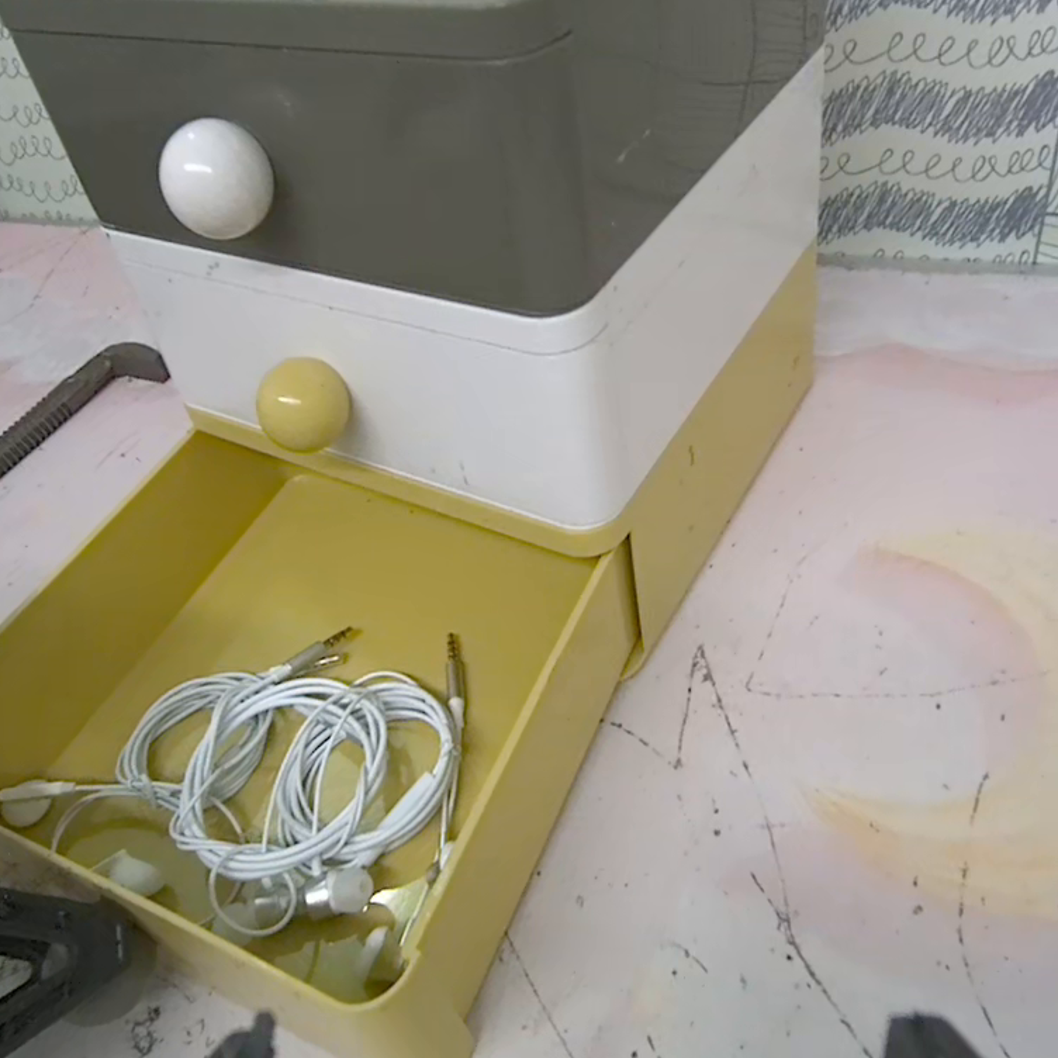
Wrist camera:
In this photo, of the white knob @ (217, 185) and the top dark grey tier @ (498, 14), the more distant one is the white knob.
